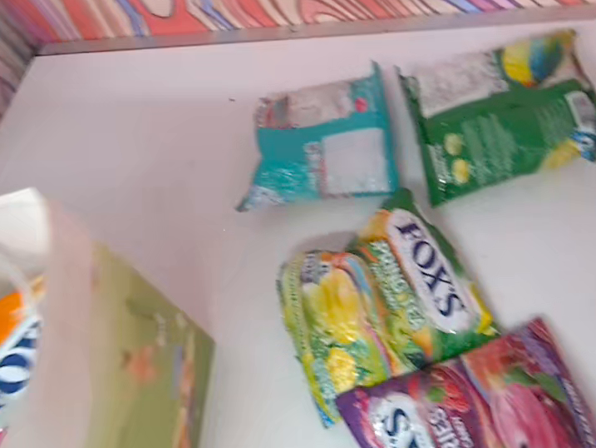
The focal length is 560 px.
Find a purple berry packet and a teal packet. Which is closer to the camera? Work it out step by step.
Purple berry packet: pixel (443, 427), depth ≈ 36.6 cm
Teal packet: pixel (327, 153), depth ≈ 51.4 cm
Compare the depths: 36.6 < 51.4
Closer to the camera: purple berry packet
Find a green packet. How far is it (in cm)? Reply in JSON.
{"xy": [504, 105], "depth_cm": 47.3}
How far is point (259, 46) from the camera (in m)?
0.675
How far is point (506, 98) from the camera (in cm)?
47.6
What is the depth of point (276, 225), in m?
0.539
